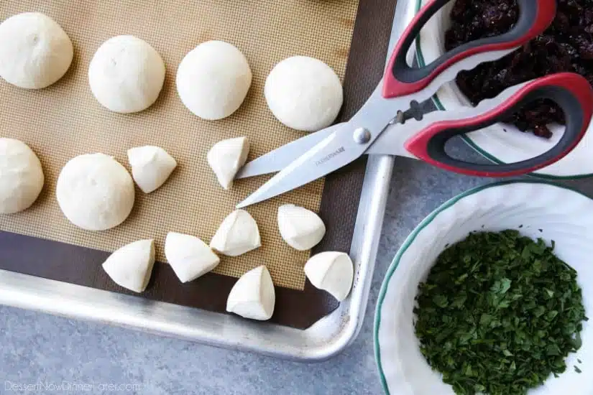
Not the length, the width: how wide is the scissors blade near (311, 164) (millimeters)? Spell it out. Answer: seventeen millimetres
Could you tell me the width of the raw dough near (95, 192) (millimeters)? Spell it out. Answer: forty-six millimetres
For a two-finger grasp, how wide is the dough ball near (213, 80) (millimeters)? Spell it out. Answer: forty-four millimetres
